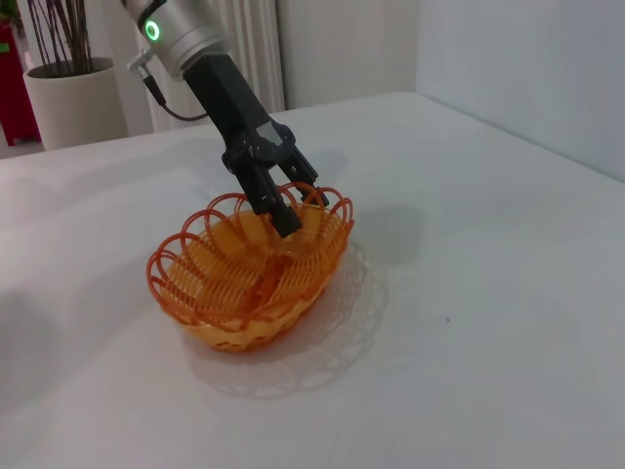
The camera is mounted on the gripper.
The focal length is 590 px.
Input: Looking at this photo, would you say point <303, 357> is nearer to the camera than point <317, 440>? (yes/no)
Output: No.
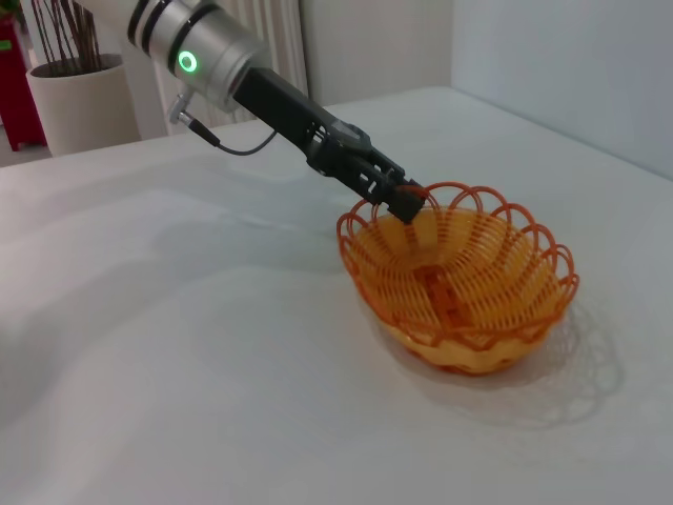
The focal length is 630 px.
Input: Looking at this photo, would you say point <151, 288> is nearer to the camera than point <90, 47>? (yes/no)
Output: Yes.
